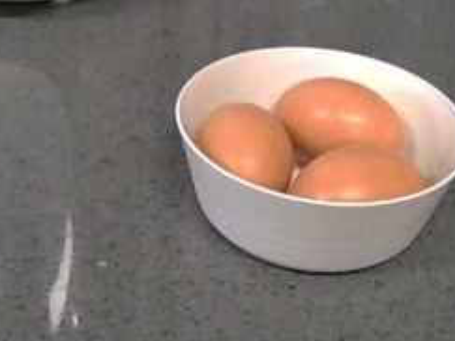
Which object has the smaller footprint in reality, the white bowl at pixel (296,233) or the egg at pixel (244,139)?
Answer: The egg
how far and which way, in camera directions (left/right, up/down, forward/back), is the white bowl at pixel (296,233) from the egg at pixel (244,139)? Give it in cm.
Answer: Right 1.6 centimetres, down 3.3 centimetres, back 2.6 centimetres
